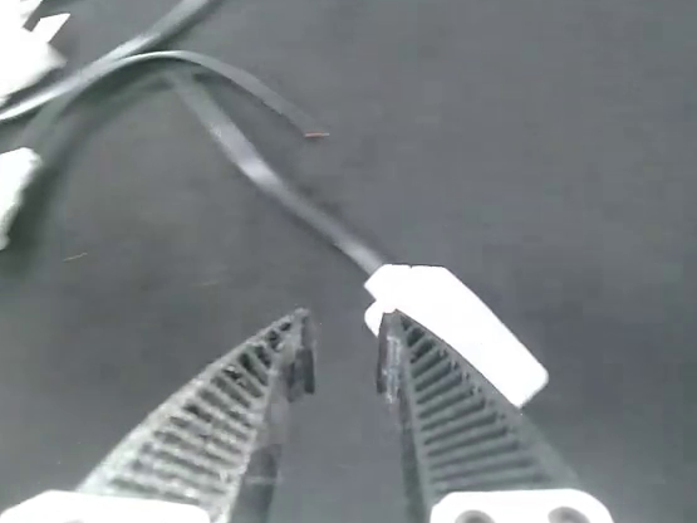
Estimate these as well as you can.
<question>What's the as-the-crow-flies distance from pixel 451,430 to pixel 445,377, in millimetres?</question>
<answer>The straight-line distance between pixel 451,430 and pixel 445,377 is 15 millimetres.</answer>
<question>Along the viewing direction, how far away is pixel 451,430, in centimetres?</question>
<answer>The camera sees pixel 451,430 at a depth of 9.5 centimetres.</answer>
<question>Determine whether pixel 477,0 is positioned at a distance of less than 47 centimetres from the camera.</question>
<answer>yes</answer>
